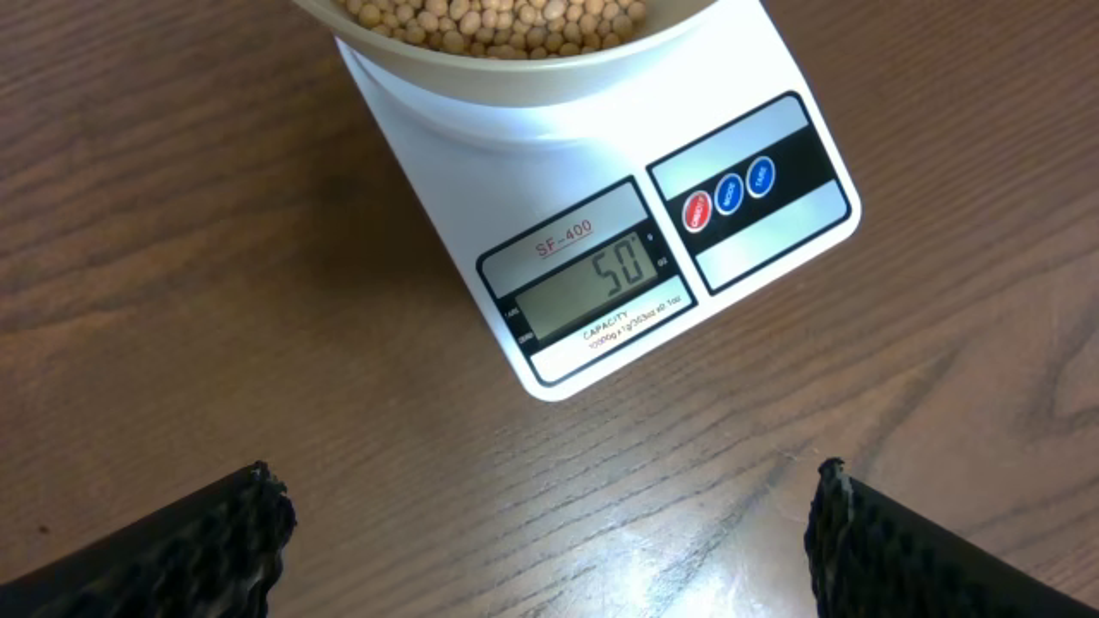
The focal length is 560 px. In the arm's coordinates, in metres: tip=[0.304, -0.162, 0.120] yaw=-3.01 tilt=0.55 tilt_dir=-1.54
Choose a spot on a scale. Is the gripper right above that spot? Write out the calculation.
Scale: at (627, 203)
Where the gripper would land: (531, 425)
Gap right in the picture ≈ 0.034 m
Gap up in the picture ≈ 0.085 m
Picture right, in the arm's axes = (cos(yaw), sin(yaw)) = (cos(-3.01), sin(-3.01)) = (-0.991, -0.131)
Picture up, in the arm's axes = (-sin(yaw), cos(yaw)) = (0.131, -0.991)
Move = gap right × picture right + gap up × picture up = 0.034 × (-0.991, -0.131) + 0.085 × (0.131, -0.991) = (-0.023, -0.089) m
New position = tip + move = (0.304, -0.162) + (-0.023, -0.089) = (0.281, -0.251) m
Length of the move = √((-0.023)² + (-0.089)²) = 0.092 m
Lined up (within 0.02 m)? 0.092 ≥ 0.02, so no
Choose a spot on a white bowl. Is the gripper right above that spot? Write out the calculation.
White bowl: at (493, 83)
Where the gripper would land: (531, 425)
Gap right in the picture ≈ -0.013 m
Gap up in the picture ≈ 0.093 m
Picture right, in the arm's axes = (cos(yaw), sin(yaw)) = (cos(-3.01), sin(-3.01)) = (-0.991, -0.131)
Picture up, in the arm's axes = (-sin(yaw), cos(yaw)) = (0.131, -0.991)
Move = gap right × picture right + gap up × picture up = -0.013 × (-0.991, -0.131) + 0.093 × (0.131, -0.991) = (0.025, -0.090) m
New position = tip + move = (0.304, -0.162) + (0.025, -0.090) = (0.329, -0.252) m
Length of the move = √(0.025² + (-0.090)²) = 0.093 m
Lined up (within 0.02 m)? 0.093 ≥ 0.02, so no
